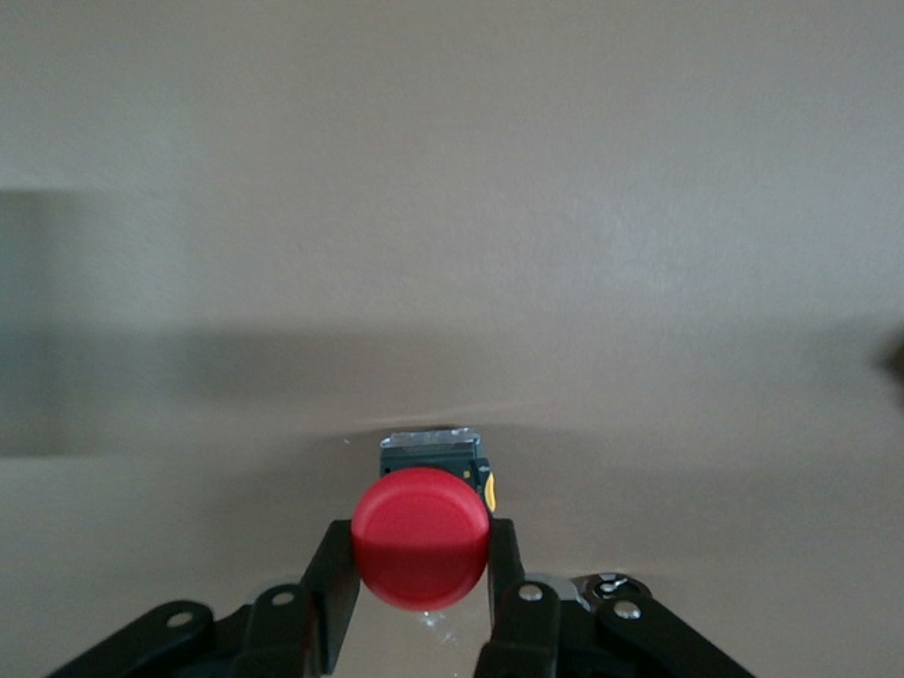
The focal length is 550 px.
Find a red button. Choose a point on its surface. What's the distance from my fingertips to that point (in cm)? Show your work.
Where the fingertips would meet: at (422, 552), depth ≈ 16.4 cm
Red button: at (421, 521), depth ≈ 15.3 cm
Forward = object depth − fingertip depth = 15.3 − 16.4 = -1.1 cm
Right of the fingertips ≈ 0.1 cm
Down from the fingertips ≈ -1.3 cm
Total distance = √(forward² + right² + down²) = √((-1.1)² + 0.1² + (-1.3)²) = 1.7 cm
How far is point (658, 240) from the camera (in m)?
0.238
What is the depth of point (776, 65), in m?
0.233
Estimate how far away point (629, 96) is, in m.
0.231
